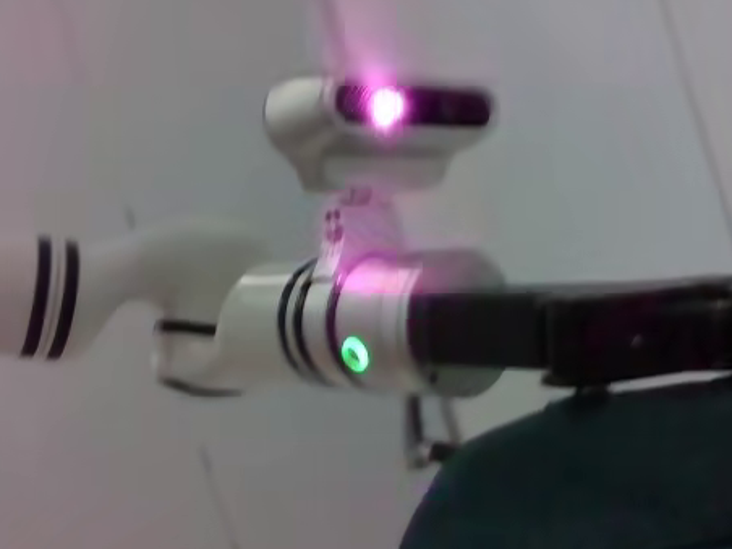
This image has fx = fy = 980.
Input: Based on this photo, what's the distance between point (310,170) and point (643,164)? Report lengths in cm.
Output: 34.5 cm
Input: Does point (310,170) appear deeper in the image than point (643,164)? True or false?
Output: false
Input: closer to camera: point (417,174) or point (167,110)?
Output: point (417,174)
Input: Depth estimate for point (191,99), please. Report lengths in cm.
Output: 130.2 cm
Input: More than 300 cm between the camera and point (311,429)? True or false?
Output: false
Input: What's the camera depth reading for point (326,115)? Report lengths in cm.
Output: 44.9 cm
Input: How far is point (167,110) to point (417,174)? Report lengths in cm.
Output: 87.8 cm
